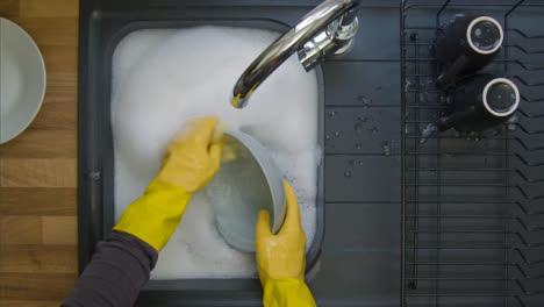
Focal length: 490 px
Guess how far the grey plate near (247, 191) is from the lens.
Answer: 823 mm
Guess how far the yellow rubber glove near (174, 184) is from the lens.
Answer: 777 mm
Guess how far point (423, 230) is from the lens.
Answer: 787 mm
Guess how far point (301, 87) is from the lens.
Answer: 812 mm
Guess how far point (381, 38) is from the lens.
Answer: 805 mm
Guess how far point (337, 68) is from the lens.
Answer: 808 mm
